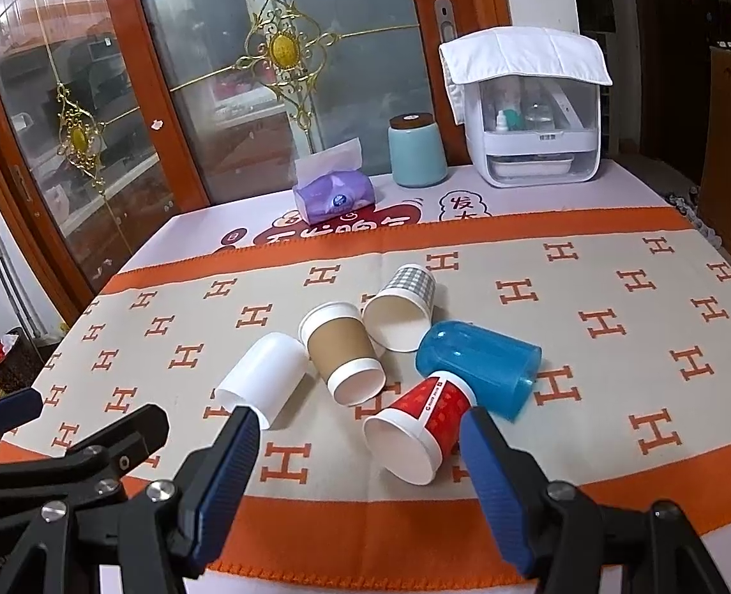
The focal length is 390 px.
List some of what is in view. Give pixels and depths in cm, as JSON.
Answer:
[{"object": "brown-sleeved paper cup", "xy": [343, 354], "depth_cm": 35.4}, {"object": "red paper cup", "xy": [419, 427], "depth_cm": 26.8}, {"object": "blue plastic cup", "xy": [477, 360], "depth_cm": 32.3}, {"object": "white cup", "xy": [266, 379], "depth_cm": 36.1}, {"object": "checked paper cup", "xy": [403, 306], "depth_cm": 39.8}]

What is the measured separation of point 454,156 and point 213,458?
848mm

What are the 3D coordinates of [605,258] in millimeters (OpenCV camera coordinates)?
(336, -57, 473)

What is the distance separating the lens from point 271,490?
312 millimetres

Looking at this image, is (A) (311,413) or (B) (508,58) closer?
(A) (311,413)

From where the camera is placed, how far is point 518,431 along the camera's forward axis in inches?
12.34

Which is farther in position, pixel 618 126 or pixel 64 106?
pixel 618 126

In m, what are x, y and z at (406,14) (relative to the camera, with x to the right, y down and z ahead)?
(0.088, -0.597, 0.665)

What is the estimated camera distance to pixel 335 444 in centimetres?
34.1

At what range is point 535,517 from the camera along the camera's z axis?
74 millimetres

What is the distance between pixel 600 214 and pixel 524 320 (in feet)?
1.01

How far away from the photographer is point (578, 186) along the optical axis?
0.66 meters

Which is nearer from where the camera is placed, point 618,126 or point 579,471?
point 579,471

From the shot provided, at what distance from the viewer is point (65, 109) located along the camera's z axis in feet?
2.61

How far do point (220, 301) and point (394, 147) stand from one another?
1.439ft

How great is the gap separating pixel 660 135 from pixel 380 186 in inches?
116.41

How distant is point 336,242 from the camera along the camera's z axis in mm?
641

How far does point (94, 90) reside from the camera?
1742mm
